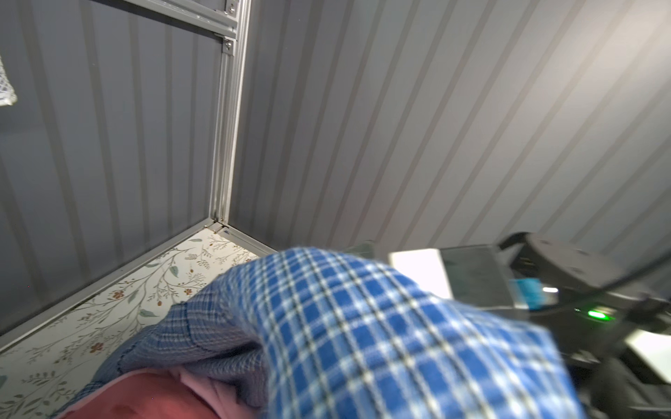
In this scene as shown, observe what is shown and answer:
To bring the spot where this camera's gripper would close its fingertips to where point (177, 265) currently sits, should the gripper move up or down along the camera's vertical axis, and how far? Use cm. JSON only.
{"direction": "down", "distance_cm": 6.4}

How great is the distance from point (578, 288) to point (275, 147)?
0.567 m

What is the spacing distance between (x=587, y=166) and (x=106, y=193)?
0.837 m

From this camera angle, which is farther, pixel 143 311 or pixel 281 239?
pixel 281 239

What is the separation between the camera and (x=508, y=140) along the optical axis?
0.429m

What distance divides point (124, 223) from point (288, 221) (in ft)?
1.132

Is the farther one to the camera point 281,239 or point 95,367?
point 281,239

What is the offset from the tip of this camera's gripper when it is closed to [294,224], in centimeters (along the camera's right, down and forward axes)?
(-11.3, -1.0, 56.1)

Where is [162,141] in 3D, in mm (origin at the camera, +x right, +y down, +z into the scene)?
(-342, -125, 463)

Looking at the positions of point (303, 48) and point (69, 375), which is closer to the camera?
point (69, 375)

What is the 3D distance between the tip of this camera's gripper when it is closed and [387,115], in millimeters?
458

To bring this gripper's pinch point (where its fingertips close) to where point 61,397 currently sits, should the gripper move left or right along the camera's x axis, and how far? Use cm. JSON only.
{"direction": "left", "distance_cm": 36.1}

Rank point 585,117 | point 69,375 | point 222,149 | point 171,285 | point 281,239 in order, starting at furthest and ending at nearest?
1. point 281,239
2. point 222,149
3. point 171,285
4. point 585,117
5. point 69,375

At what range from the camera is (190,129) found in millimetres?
512

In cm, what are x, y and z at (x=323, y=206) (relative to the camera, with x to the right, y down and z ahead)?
(-3.1, -0.6, 60.4)

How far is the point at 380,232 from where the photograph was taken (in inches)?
22.91

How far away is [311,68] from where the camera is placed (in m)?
0.490

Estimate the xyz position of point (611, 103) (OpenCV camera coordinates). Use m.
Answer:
(0.432, -0.155, 0.368)

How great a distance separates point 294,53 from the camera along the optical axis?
1.609ft

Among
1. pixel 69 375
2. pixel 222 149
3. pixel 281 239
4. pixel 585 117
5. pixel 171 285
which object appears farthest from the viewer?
pixel 281 239

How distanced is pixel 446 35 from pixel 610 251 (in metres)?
0.485

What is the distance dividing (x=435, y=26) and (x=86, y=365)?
2.425 ft

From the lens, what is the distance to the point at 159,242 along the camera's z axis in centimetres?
56.7

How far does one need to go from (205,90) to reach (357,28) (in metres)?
0.338

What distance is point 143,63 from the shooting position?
1.241 ft

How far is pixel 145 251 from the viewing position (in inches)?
21.12

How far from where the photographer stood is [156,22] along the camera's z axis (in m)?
0.372
